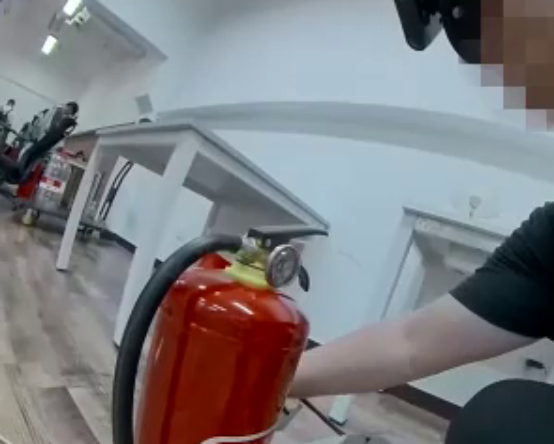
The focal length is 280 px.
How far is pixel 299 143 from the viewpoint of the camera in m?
2.014

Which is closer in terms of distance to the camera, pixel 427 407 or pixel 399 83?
pixel 427 407

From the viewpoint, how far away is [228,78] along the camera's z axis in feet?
8.585

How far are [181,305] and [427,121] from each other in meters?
1.641

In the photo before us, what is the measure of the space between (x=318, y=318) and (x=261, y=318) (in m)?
1.387

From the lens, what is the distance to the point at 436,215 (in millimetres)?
762

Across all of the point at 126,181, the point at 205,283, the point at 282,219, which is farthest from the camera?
the point at 126,181

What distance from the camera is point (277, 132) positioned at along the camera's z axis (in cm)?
218.8

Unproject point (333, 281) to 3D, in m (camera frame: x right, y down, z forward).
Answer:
(0.301, 0.318, 1.514)

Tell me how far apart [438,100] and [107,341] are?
1827 millimetres

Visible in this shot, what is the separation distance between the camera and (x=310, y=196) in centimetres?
180.0

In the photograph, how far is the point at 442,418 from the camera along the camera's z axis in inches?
35.93

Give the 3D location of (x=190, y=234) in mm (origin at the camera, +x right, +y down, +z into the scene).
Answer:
(-700, 84, 2399)

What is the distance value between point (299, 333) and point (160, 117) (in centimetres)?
358.3

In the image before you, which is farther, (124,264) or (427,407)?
(124,264)

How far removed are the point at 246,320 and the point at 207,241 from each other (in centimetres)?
6.2

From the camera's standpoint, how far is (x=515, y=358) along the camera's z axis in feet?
2.761

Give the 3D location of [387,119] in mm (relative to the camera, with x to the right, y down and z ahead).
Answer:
(620, -634, 1626)

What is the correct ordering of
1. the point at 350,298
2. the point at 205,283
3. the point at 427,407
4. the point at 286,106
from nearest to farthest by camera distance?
1. the point at 205,283
2. the point at 427,407
3. the point at 350,298
4. the point at 286,106

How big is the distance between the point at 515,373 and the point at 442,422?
1.338 feet

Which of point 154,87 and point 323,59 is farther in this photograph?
point 154,87

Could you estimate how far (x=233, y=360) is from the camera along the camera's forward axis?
0.625ft

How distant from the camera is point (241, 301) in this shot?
0.680 ft
